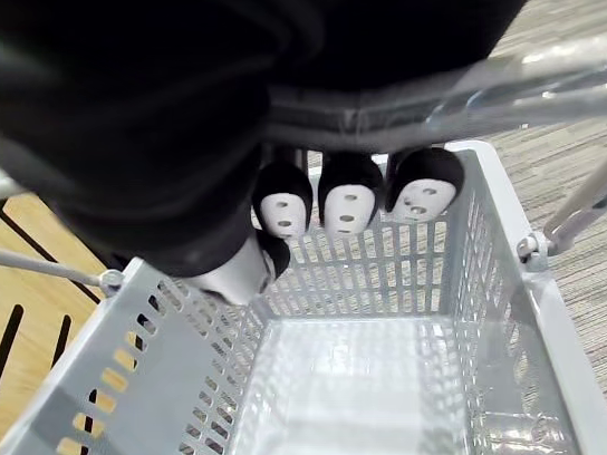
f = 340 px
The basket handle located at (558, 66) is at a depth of 6.1 cm.
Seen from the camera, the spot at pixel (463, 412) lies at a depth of 31.1 cm.
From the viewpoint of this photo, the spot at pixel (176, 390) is 26.2 cm away.
